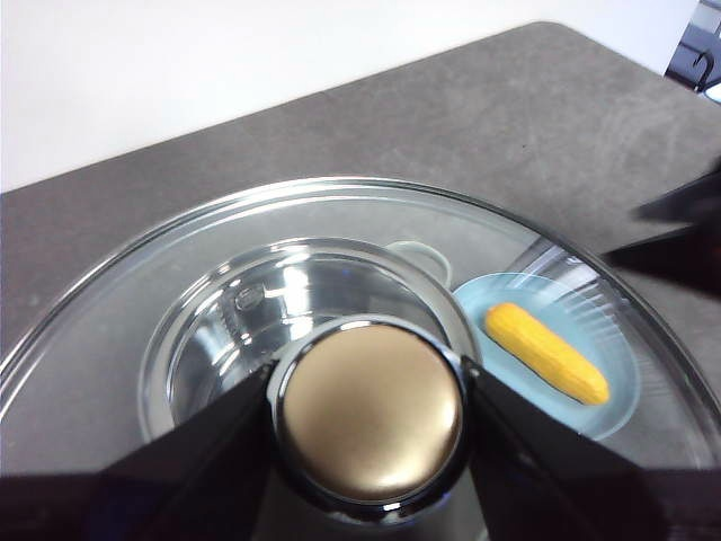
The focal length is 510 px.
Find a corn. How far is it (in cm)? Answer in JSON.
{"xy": [546, 353], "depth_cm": 49.5}
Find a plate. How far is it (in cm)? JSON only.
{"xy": [496, 295], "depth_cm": 56.9}
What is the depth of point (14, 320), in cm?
54.0
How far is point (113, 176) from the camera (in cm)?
69.3
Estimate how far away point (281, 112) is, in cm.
80.5
